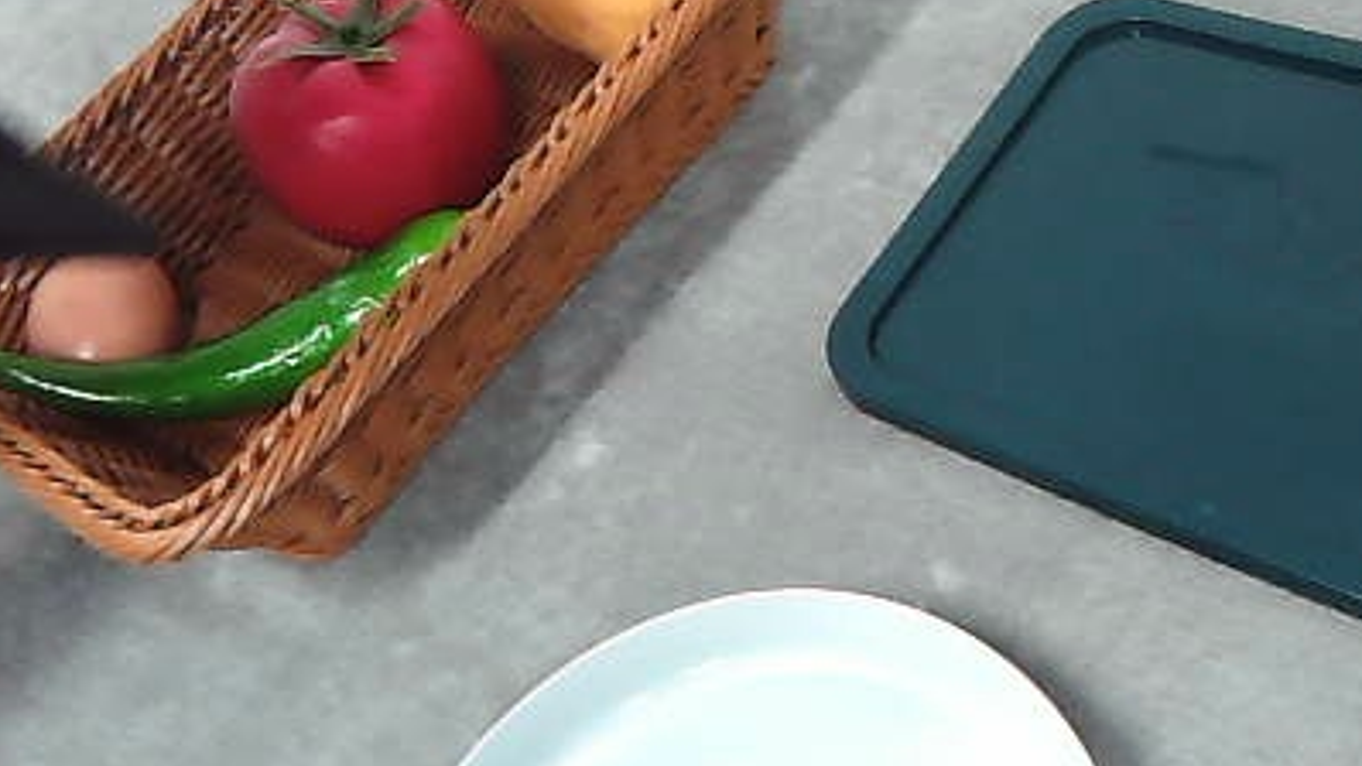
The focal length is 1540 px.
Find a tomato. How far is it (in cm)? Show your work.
Pixel: (367, 114)
Edges: (246, 163), (490, 55)
Size in the image = √((490 - 246)² + (163 - 55)²) = 267 px
Actual size ≈ 8.1 cm
Distance = focal length × actual size / size in the image = 1540 × 8.1 / 267 = 46.7 cm
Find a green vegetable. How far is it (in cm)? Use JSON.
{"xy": [244, 371], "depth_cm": 46.0}
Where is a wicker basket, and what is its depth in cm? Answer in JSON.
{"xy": [292, 477], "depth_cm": 40.3}
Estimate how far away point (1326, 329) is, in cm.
39.7
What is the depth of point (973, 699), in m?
0.36
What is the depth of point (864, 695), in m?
0.38
